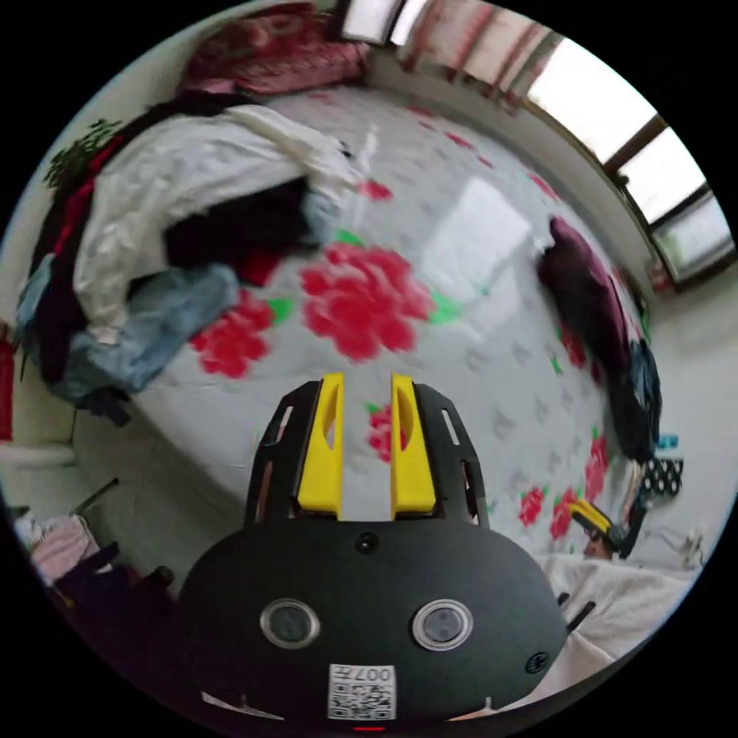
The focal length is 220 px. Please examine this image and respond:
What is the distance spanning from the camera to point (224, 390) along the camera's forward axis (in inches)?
9.35

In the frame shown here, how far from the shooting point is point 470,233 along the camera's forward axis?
0.380 meters

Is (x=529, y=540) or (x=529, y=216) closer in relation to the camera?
(x=529, y=540)

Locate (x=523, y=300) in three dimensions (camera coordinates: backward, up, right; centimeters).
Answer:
(-37.6, 16.0, 32.5)

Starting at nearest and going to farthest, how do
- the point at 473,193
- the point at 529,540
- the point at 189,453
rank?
the point at 189,453 < the point at 529,540 < the point at 473,193

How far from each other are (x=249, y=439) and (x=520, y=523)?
18.66 inches

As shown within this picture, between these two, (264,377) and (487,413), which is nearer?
(264,377)

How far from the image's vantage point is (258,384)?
0.817ft

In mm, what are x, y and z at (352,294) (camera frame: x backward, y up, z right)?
(-293, 114, -27)

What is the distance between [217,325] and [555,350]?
636mm

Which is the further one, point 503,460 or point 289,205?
point 503,460

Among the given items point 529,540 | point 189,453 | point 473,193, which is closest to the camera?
point 189,453

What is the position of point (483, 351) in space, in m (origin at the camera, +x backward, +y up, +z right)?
(-0.323, 0.039, 0.184)

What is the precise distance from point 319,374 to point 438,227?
14.44 inches

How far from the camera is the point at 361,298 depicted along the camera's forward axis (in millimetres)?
295

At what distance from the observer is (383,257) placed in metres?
0.316

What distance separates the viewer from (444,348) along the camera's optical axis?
307 mm

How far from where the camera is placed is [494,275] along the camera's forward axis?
36.8 cm

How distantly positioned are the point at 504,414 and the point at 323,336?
1.005ft

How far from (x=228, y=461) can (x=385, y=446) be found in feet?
0.664

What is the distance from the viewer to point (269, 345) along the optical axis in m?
0.260

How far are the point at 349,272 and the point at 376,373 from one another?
15.5 cm

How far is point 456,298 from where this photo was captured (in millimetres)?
331
